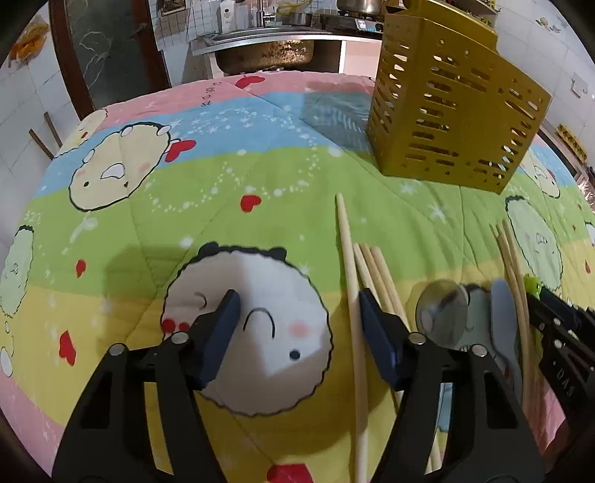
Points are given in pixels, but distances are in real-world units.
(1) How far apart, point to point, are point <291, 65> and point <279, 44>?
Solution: Roughly 13.2 centimeters.
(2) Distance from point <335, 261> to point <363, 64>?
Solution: Roughly 118.6 centimeters.
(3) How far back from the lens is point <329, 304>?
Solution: Roughly 11.8 centimeters.
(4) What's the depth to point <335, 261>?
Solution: Roughly 13.1 centimeters.
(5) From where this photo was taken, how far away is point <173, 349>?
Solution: Roughly 6.4 centimeters.
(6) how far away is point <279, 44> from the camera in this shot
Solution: Roughly 68.9 centimeters.
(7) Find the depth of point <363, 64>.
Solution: Roughly 87.3 centimeters.
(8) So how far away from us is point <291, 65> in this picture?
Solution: Roughly 81.1 centimeters.
